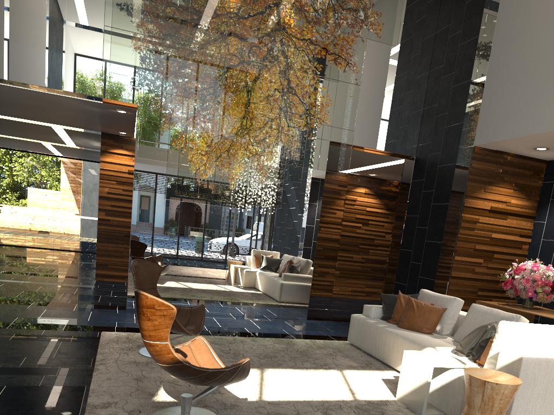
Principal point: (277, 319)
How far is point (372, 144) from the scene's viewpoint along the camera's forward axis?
7.32 metres

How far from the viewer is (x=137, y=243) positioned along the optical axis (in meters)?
6.58

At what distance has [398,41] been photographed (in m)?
7.10

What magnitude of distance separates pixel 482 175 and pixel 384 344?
2981mm

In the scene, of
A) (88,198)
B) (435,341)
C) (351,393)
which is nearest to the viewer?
(351,393)

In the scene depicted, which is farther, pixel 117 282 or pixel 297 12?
pixel 117 282

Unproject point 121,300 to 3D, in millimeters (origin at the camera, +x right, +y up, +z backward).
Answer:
(-2470, 299, -7435)

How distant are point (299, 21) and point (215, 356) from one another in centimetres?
456

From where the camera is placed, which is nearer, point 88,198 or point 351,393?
point 351,393

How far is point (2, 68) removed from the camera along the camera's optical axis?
5.68 meters

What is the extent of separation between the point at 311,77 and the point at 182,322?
11.8 feet

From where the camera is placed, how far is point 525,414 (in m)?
3.60

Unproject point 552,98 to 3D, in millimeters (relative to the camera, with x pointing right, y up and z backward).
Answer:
(3054, 2450, -5169)

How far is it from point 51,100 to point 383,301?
5.40 m

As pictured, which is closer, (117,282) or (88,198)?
(117,282)

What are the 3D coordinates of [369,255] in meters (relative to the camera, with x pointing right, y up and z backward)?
(2.17, 1.51, -10.98)

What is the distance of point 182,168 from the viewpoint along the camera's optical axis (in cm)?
568

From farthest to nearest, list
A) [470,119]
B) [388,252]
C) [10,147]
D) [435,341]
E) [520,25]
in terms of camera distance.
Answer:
[10,147] > [388,252] > [470,119] > [520,25] > [435,341]

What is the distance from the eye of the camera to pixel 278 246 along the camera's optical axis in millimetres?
7214

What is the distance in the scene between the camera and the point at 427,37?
284 inches

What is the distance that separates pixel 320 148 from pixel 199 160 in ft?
5.24

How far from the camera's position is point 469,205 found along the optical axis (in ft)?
21.2

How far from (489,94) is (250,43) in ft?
10.3
